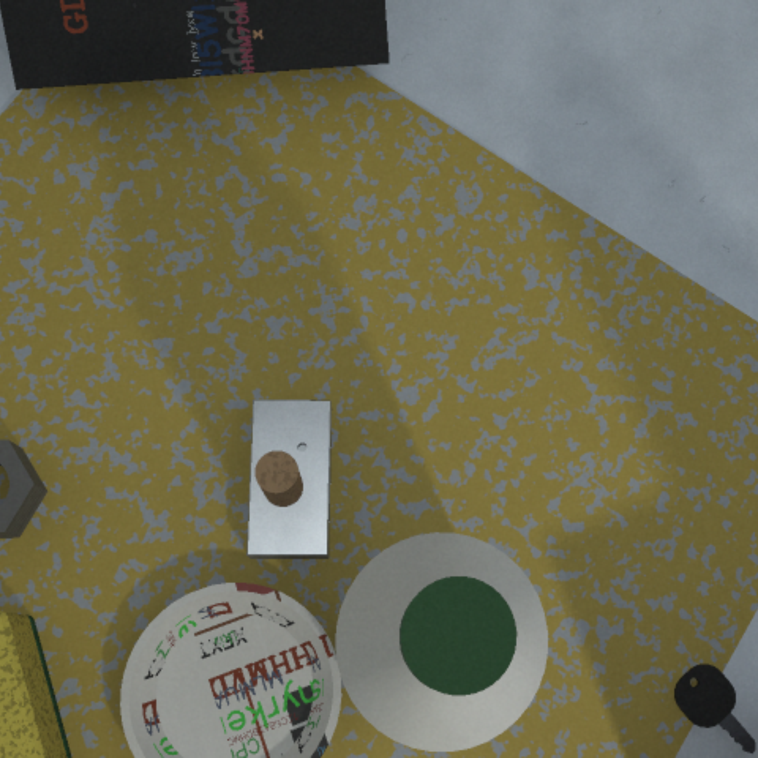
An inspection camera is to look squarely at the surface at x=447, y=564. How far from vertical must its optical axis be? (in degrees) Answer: 62
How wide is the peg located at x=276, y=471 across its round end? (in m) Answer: 0.017
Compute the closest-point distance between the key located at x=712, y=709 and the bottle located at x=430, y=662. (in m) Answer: 0.078
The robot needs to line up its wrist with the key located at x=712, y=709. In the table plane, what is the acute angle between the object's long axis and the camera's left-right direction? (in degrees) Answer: 51
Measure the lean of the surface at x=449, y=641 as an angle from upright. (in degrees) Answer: 90
